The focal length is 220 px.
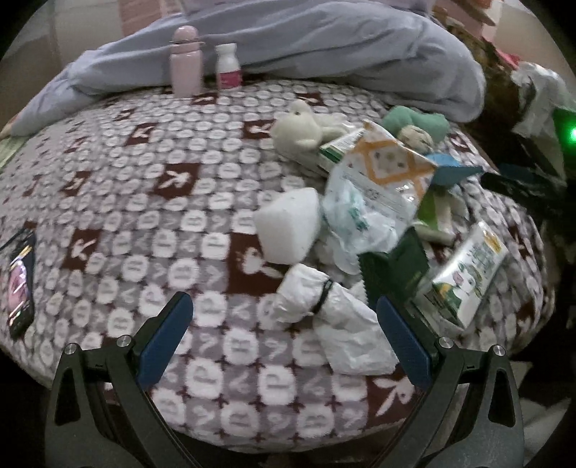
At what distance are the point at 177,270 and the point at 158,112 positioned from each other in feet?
1.11

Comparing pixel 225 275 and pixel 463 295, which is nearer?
pixel 463 295

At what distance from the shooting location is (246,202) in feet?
0.70

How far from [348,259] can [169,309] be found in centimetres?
12.5

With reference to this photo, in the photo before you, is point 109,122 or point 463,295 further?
point 109,122

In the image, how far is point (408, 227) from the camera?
0.17m

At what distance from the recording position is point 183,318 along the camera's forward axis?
94mm

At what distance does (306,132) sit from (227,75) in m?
0.29

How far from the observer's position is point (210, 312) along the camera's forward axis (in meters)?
0.15

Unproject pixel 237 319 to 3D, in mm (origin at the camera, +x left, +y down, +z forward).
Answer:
(34, 60, 149)

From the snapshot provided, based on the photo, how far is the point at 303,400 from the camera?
115 millimetres

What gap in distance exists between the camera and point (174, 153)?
258 mm

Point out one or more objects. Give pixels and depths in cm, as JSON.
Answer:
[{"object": "patterned bed blanket", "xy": [144, 202], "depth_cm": 20.7}, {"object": "orange-and-white pouch", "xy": [389, 173], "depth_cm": 17.6}, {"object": "white foam block", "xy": [288, 223], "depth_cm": 14.4}, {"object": "crumpled white tissue wad", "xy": [335, 317], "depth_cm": 13.0}, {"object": "pink bottle", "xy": [186, 61], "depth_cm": 30.0}, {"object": "white bottle", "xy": [228, 65], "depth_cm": 33.0}]

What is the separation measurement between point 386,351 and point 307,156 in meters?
0.20

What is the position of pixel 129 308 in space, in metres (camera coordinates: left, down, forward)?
(0.125, 0.059, 0.139)

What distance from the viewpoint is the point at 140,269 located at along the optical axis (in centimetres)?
16.1

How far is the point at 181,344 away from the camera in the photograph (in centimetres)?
13.2

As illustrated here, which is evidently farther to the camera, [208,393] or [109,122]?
[109,122]
